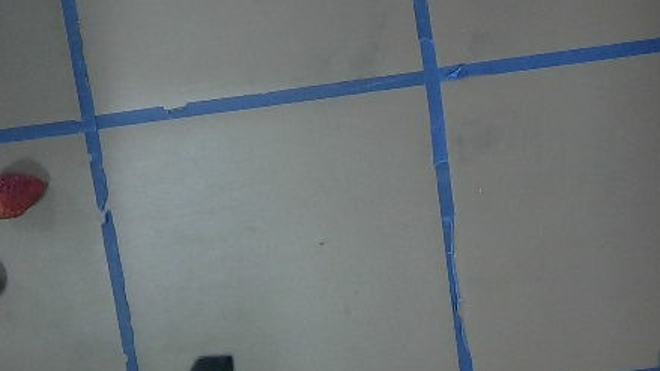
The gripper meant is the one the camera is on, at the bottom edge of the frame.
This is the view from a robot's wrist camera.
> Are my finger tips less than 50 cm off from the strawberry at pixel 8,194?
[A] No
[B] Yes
B
